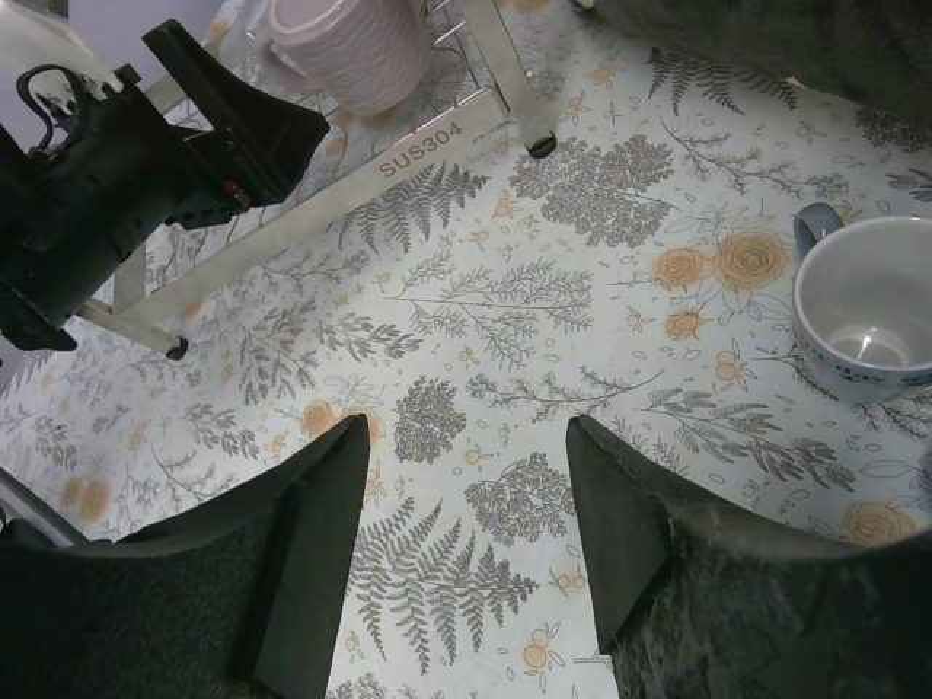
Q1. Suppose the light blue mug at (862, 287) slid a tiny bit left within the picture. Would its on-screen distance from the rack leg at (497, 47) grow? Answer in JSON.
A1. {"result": "no"}

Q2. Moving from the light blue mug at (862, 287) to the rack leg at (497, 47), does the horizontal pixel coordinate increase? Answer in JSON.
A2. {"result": "no"}

